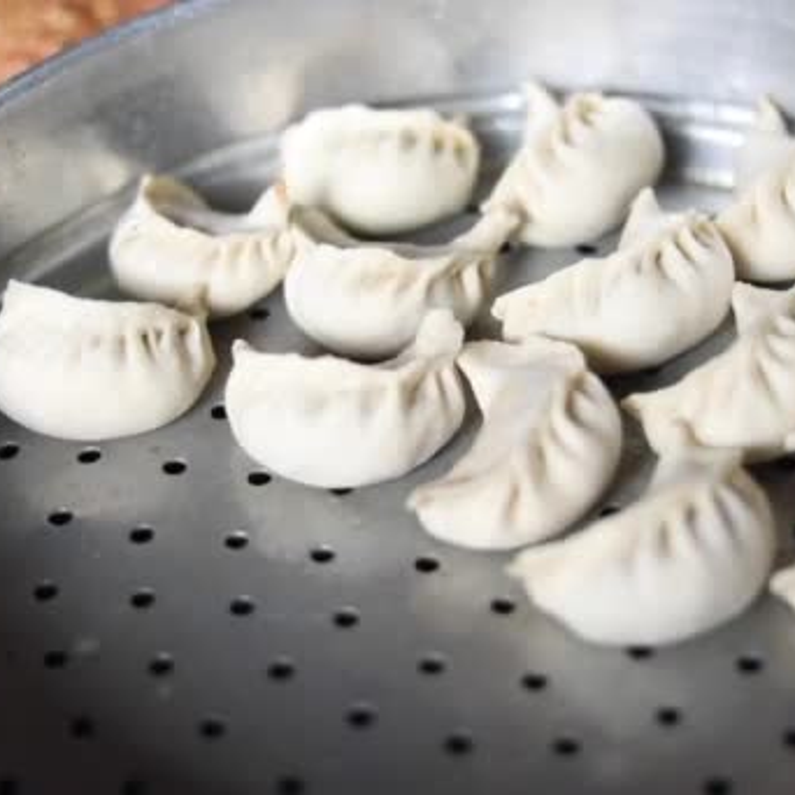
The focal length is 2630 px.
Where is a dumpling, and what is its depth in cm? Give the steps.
Pixel: (661, 554)
Edges: (547, 612), (765, 498)
Apparent size = √((765 - 547)² + (612 - 498)²) = 246 px
True size ≈ 6.5 cm
Depth = focal length × true size / apparent size = 2630 × 6.5 / 246 = 69.5 cm
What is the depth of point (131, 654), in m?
0.71
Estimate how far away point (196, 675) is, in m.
0.70
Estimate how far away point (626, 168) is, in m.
0.83
